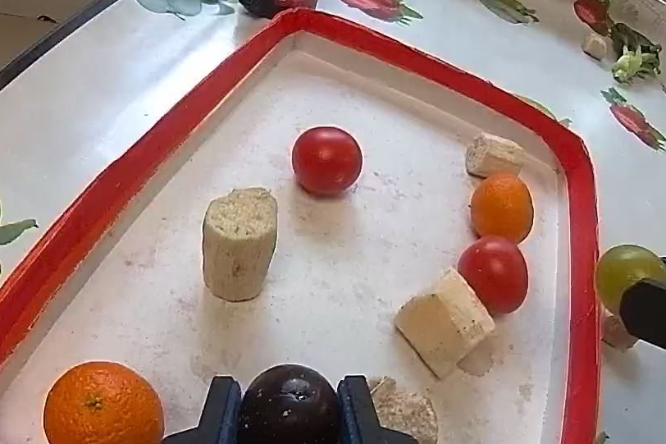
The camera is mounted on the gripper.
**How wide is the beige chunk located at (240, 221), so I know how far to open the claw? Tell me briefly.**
Probably around 2.5 centimetres.

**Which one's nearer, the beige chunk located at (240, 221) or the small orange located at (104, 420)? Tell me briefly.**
the small orange

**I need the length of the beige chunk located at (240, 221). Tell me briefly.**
About 4.1 centimetres, I think.

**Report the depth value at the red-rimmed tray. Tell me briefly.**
About 18.5 centimetres.

